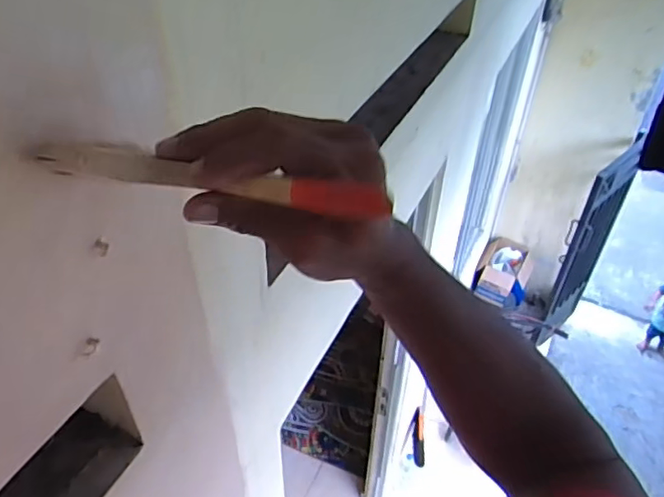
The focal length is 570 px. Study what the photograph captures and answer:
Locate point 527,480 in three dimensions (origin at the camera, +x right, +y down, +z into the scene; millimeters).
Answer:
(137, 163, 400)

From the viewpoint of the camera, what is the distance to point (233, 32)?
0.478m

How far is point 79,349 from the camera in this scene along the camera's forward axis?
1.375ft

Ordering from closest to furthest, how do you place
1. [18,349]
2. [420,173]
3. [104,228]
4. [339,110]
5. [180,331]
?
[18,349]
[104,228]
[180,331]
[339,110]
[420,173]

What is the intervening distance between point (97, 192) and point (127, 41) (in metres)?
0.102

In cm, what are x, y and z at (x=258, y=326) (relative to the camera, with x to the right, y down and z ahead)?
(-9.1, 9.6, 70.4)

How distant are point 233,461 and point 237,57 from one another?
542 mm

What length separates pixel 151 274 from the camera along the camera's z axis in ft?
1.560

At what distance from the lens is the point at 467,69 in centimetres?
135.8

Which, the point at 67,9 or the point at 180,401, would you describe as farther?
the point at 180,401

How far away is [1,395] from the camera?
364 mm

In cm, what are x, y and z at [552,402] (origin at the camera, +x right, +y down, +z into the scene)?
(15.7, 11.0, 40.6)

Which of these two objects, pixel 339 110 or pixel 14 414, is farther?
pixel 339 110

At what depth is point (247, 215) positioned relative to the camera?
0.295 m

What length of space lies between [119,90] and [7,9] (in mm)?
89

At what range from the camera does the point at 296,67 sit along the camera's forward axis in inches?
23.65

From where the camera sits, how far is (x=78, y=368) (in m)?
0.424

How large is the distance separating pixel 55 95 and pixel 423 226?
4.393 ft

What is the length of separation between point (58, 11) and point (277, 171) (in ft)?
0.539

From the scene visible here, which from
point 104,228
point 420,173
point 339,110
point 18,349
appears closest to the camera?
point 18,349

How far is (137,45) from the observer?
0.381 meters

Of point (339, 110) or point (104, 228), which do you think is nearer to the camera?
point (104, 228)

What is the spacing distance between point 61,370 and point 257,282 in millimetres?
278
